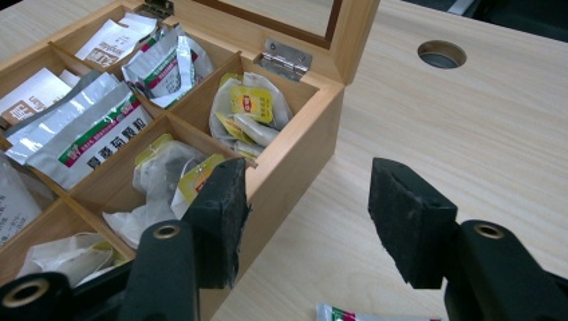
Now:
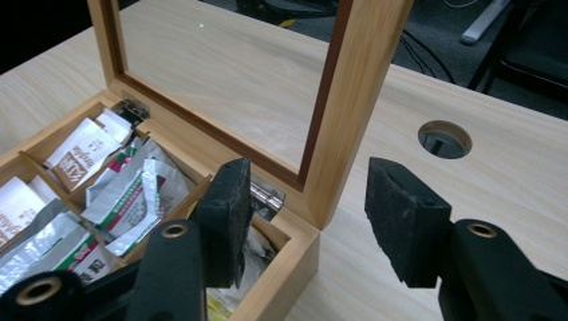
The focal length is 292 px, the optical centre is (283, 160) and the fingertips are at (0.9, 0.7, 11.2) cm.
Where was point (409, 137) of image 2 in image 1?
[409, 53]
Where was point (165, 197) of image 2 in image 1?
[197, 74]
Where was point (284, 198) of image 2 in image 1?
[311, 61]
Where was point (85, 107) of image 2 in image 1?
[107, 9]
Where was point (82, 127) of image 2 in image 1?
[106, 28]
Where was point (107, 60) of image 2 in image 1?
out of view
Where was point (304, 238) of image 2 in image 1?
[330, 90]
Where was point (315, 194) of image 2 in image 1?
[340, 49]
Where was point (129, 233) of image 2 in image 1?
[168, 96]
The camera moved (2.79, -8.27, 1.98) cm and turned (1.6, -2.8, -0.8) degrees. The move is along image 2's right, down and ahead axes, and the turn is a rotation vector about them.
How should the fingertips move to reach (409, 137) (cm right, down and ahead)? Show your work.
In image 1: (409, 53)
Lens distortion: small
Corrected for the turn = (409, 53) rotated by (-1.6, 2.8, 0.8) degrees = (426, 62)
Shift in y = 62 - 137 = -75 px
Pixels from centre = 62 - 160 = -98 px
Depth = (focal length * move down - pixels from centre * move ahead) / shift = (292 * (-8.27) - (-98) * 1.98) / (-75) = (-2414.84 - (-194.04)) / (-75) = -2220.8 / (-75) = 29.6 cm
Right of the camera = (x - centre x) * depth / focal length = (409 - 283) * 29.6 / 292 = 12.8 cm
Down from the camera = (y - centre y) * depth / focal length = (137 - 160) * 29.6 / 292 = -2.3 cm
Offset = (right, down, depth) - fingertips = (12.8, -2.3, 29.6) - (0.9, 0.7, 11.2) = (11.9, -3.0, 18.4) cm
Between the fingers? no
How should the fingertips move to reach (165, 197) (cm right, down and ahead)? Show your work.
In image 1: (197, 74)
Lens distortion: small
Corrected for the turn = (197, 74) rotated by (-1.6, 2.8, 0.8) degrees = (214, 83)
Shift in y = 83 - 197 = -114 px
Pixels from centre = 83 - 160 = -77 px
Depth = (focal length * move down - pixels from centre * move ahead) / shift = (292 * (-8.27) - (-77) * 1.98) / (-114) = (-2414.84 - (-152.46)) / (-114) = -2262.38 / (-114) = 19.8 cm
Right of the camera = (x - centre x) * depth / focal length = (165 - 283) * 19.8 / 292 = -8.0 cm
Down from the camera = (y - centre y) * depth / focal length = (197 - 160) * 19.8 / 292 = 2.5 cm
Offset = (right, down, depth) - fingertips = (-8.0, 2.5, 19.8) - (0.9, 0.7, 11.2) = (-8.9, 1.8, 8.6) cm
Between the fingers? no
